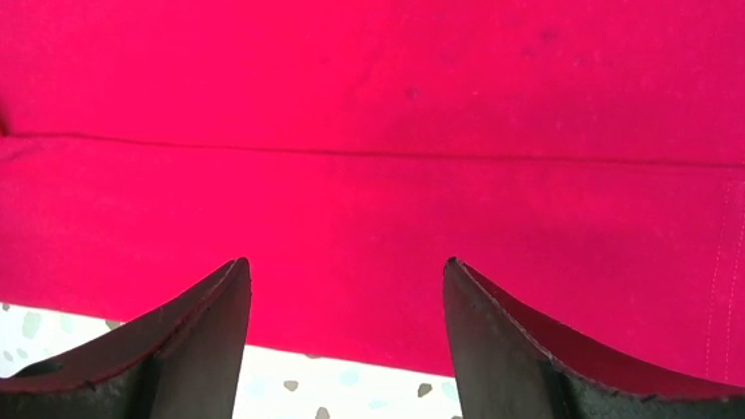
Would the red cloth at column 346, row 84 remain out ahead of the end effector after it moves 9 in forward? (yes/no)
no
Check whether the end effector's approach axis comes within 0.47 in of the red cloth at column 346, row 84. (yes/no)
no
